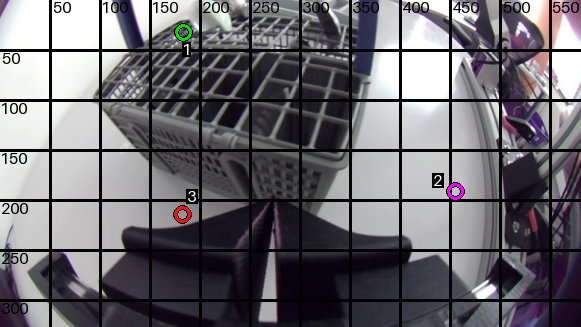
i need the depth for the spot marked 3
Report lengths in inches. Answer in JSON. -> {"estimate_in": 7.5}
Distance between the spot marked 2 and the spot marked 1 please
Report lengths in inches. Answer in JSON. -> {"estimate_in": 14.4}
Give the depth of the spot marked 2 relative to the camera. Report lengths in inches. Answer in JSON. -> {"estimate_in": 7.3}
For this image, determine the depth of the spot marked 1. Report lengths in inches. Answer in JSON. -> {"estimate_in": 6.9}
